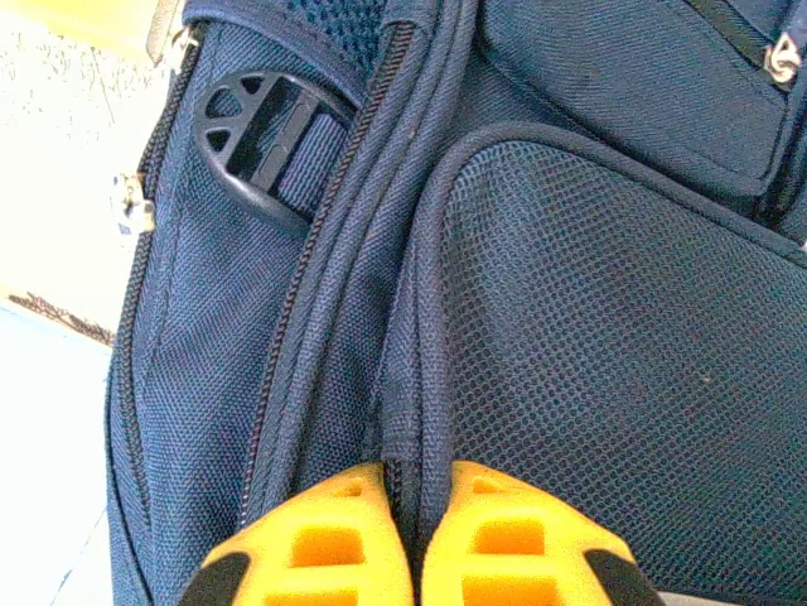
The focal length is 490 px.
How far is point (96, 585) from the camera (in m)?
0.150
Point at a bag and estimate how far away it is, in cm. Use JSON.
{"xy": [492, 232], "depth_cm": 10.5}
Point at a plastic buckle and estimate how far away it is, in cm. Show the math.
Position in the image: (228, 131)
Opposite edges: (238, 203), (289, 74)
Span in pixels = sqrt((289 - 238)**2 + (203 - 74)**2) = 139 px
True span ~ 3.0 cm
Distance = focal length * true span / span in pixels = 490 * 3.0 / 139 = 10.6 cm
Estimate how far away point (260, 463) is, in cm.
8.9
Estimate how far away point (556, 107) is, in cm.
14.2
